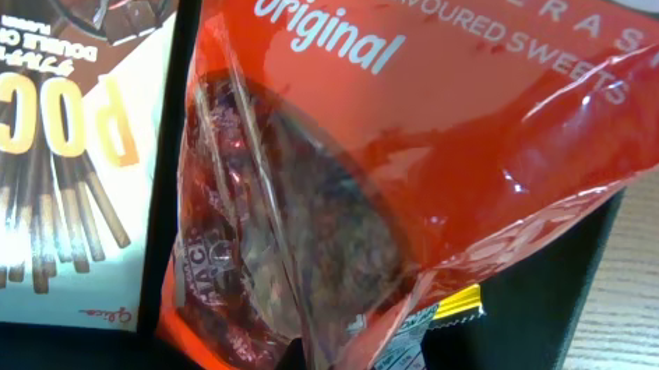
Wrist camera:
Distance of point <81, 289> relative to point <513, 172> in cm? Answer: about 13.6cm
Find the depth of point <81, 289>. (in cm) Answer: about 14.3cm
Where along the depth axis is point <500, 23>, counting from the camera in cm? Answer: about 7.4cm
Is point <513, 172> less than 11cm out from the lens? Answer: yes
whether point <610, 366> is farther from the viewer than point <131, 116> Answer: yes
